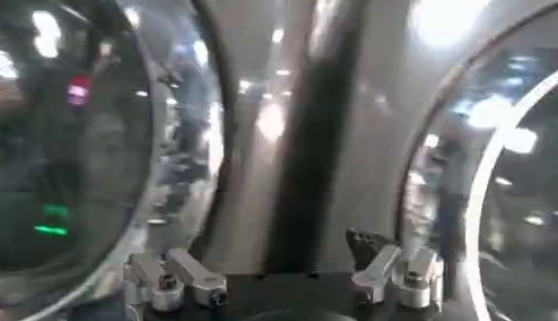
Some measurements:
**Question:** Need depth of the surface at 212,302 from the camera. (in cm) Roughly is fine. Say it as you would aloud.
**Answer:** thirteen centimetres

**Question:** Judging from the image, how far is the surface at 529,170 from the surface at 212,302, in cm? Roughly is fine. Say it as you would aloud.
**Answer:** thirty-seven centimetres

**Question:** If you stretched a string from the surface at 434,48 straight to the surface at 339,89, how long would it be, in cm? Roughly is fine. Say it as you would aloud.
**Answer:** ten centimetres

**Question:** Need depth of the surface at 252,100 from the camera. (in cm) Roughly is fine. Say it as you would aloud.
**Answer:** thirty-nine centimetres

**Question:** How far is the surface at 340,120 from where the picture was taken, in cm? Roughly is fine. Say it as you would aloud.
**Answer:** forty centimetres

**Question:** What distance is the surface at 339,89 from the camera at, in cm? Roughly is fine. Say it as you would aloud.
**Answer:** thirty-nine centimetres

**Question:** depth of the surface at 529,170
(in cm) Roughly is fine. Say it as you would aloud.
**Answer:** thirty-eight centimetres

